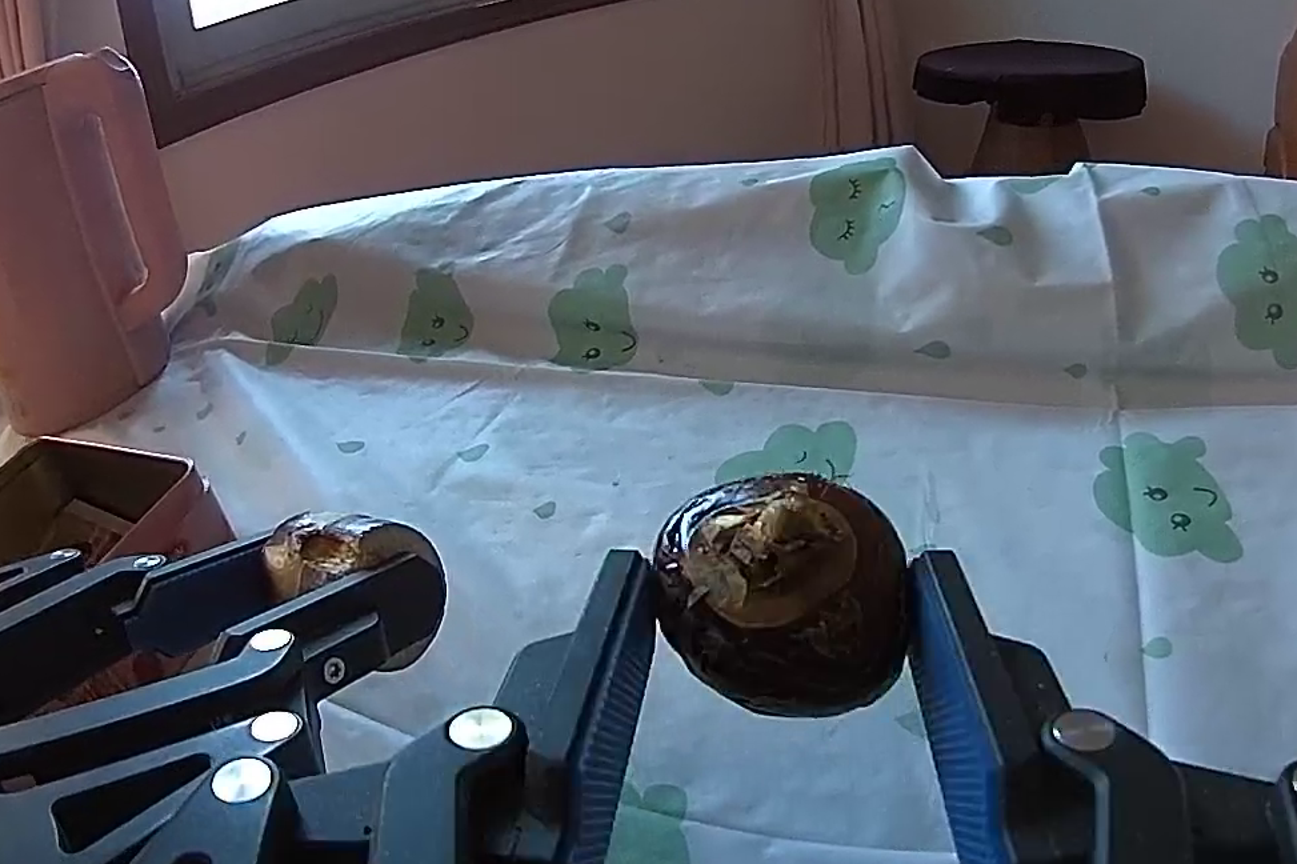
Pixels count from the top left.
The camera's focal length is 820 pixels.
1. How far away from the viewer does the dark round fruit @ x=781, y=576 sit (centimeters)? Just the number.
10.5
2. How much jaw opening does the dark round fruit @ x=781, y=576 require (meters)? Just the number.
0.034
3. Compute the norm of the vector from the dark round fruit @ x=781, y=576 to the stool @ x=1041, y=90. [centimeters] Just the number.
187.7
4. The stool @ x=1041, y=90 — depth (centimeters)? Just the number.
175.1
